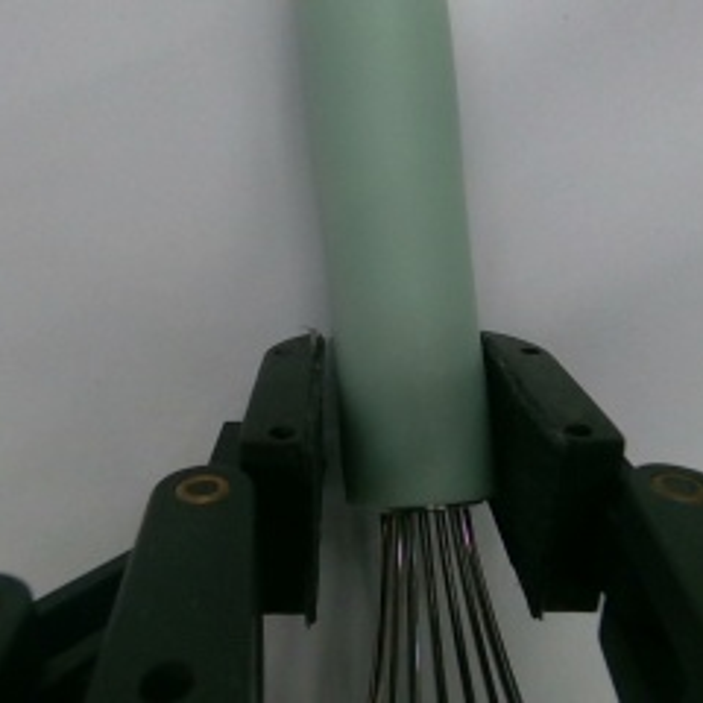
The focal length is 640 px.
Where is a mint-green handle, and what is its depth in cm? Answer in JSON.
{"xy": [379, 62], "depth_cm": 8.4}
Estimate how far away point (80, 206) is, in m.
0.113
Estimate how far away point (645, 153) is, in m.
0.124
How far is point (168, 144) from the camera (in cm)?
11.6
